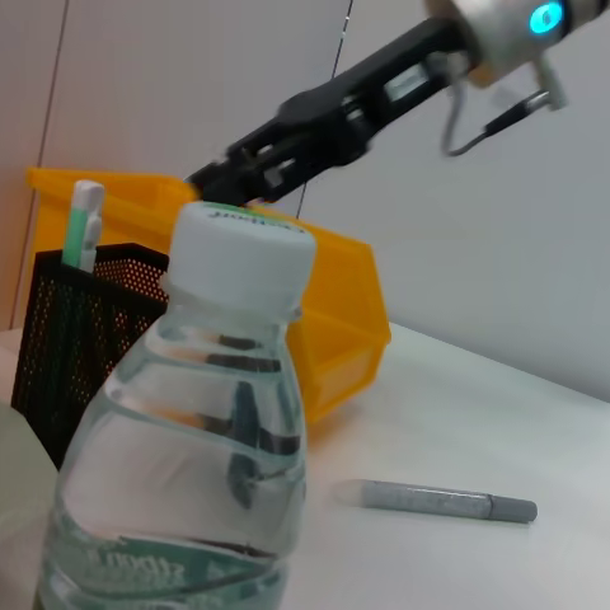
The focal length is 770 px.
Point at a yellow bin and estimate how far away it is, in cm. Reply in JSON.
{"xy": [339, 339], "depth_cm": 54.6}
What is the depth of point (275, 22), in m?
0.71
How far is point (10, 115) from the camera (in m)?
0.48
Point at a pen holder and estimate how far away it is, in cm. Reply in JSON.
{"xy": [85, 320], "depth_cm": 34.8}
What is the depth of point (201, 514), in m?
0.17
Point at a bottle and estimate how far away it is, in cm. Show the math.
Position in the image: (178, 502)
Endpoints: (93, 399), (304, 440)
Apparent span = √((304 − 93)² + (440 − 399)²) = 215 px
Physical span ≈ 4.9 cm
Distance = focal length × physical span ÷ apparent span = 770 × 4.9 ÷ 215 = 17.5 cm
